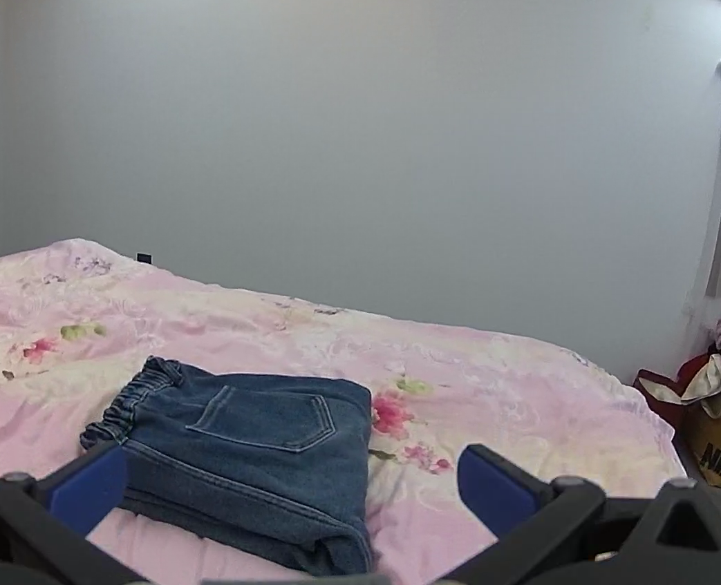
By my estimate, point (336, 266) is two hundred twenty-eight centimetres from the camera.
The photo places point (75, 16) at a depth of two hundred twenty-two centimetres.
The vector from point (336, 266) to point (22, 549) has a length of two hundred twenty-three centimetres.
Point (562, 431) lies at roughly sixty-nine centimetres from the camera.
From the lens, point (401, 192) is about two hundred thirteen centimetres away.
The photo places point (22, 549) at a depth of six centimetres.
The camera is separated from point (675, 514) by seven centimetres.
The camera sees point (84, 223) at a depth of two hundred fifty-three centimetres.
